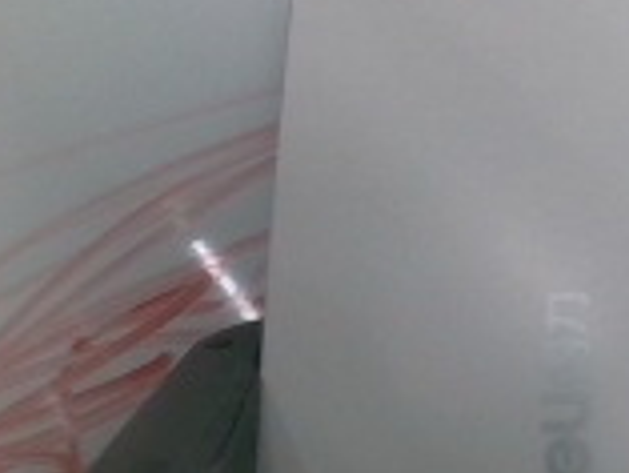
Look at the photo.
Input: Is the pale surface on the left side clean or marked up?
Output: It's marked up with red streaks.
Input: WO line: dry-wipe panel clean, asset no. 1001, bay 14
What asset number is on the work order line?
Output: Asset no. 1001
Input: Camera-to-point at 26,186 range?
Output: ~131 mm
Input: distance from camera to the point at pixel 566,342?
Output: ~77 mm
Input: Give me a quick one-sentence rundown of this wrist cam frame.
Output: A blurry close-up of a plain light grey object with faint lettering on the right, in front of a pale shiny surface with red strokes and a dark grey piece at the bottom.
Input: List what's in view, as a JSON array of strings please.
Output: ["light grey object with faint lettering", "pale glossy surface", "red marker-like strokes", "dark grey piece at bottom", "bright light reflection"]
